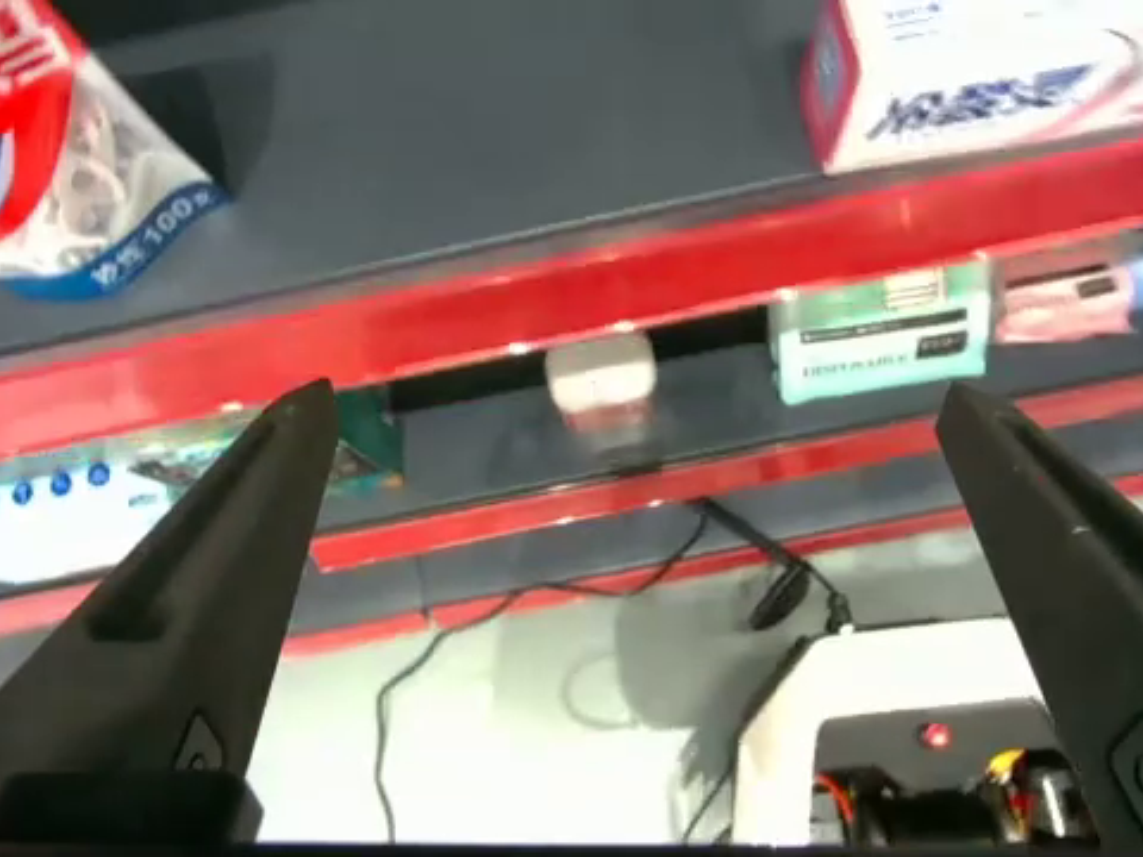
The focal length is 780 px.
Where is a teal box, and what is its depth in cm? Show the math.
Location: (879, 334)
Edges: (774, 350), (988, 316)
Size in pixels = √((988 - 774)² + (350 - 316)²) = 217 px
Physical size ≈ 18.0 cm
Depth = focal length · physical size / size in pixels = 780 · 18.0 / 217 = 64.7 cm
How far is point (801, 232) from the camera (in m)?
0.29
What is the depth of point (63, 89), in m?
0.23
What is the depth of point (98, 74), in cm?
23.1
